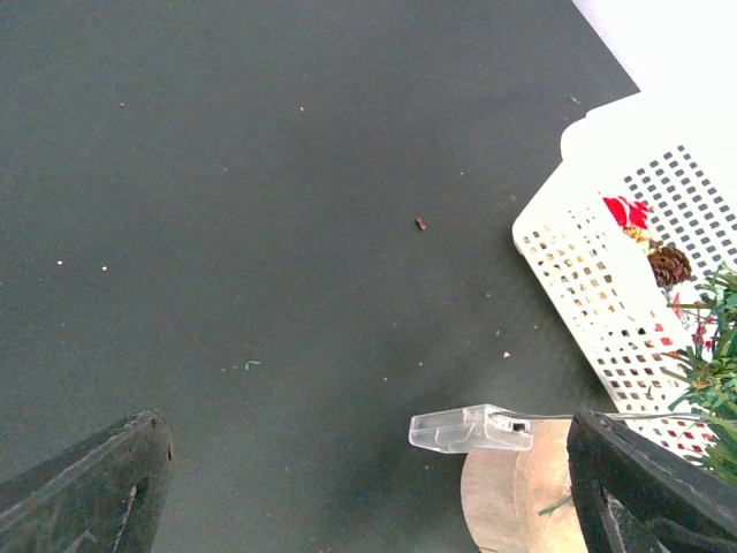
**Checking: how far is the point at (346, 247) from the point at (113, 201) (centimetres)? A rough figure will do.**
15 cm

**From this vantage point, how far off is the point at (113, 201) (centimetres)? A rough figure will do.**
26 cm

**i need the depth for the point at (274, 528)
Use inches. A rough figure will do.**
9 in

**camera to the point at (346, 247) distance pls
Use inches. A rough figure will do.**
13 in

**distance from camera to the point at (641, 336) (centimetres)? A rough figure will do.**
32 cm

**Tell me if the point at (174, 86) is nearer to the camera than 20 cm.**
No

